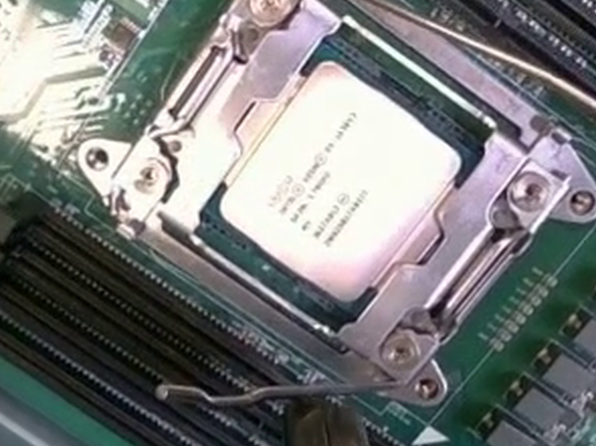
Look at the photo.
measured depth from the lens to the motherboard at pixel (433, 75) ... 169 millimetres
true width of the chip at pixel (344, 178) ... 39 millimetres
